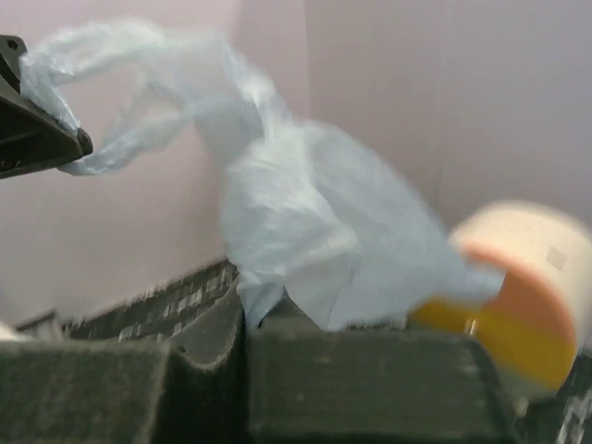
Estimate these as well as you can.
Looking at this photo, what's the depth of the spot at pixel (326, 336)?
Depth: 3.4 centimeters.
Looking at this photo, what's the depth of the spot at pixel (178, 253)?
Depth: 98.9 centimeters.
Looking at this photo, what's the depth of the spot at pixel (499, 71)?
Depth: 68.3 centimeters.
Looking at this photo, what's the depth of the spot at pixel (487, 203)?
Depth: 77.8 centimeters.
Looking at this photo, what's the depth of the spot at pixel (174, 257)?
Depth: 98.9 centimeters.
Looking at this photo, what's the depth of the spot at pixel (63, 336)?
Depth: 76.5 centimeters.
